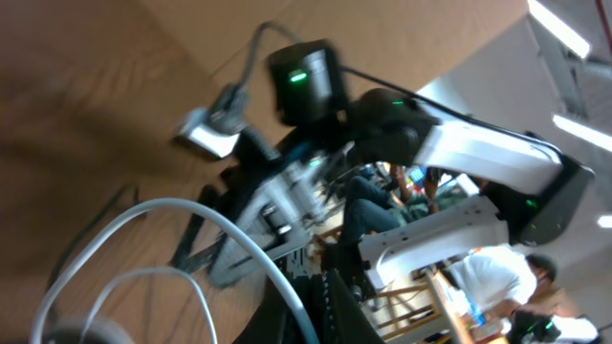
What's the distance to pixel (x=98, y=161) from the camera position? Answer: about 15.5 in
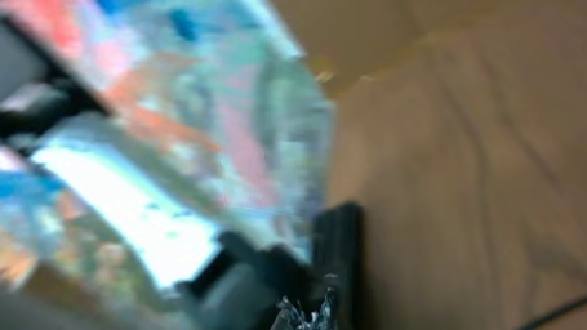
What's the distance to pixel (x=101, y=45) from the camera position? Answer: about 33.5 in
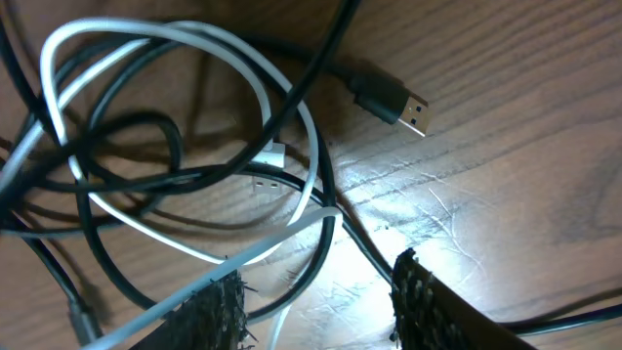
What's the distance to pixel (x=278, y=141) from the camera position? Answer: about 5.2 in
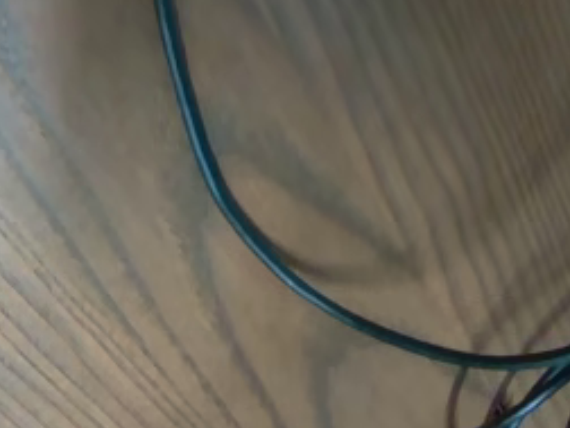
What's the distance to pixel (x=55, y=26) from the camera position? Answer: about 7.9 in
